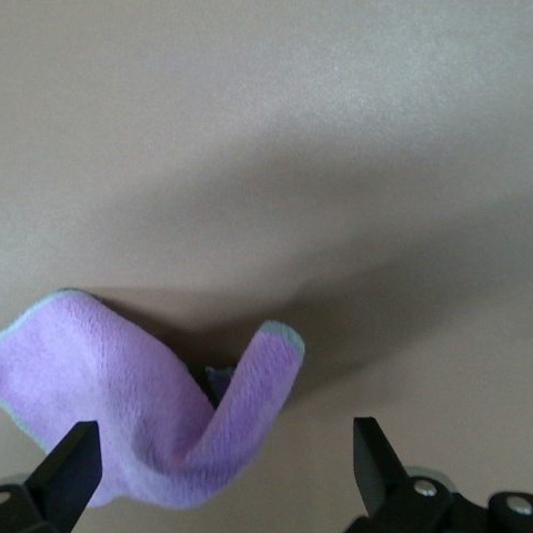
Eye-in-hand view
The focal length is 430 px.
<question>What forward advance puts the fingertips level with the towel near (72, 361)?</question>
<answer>7.5 cm or so.</answer>
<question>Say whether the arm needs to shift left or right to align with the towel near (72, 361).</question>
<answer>Left, no doubt.</answer>
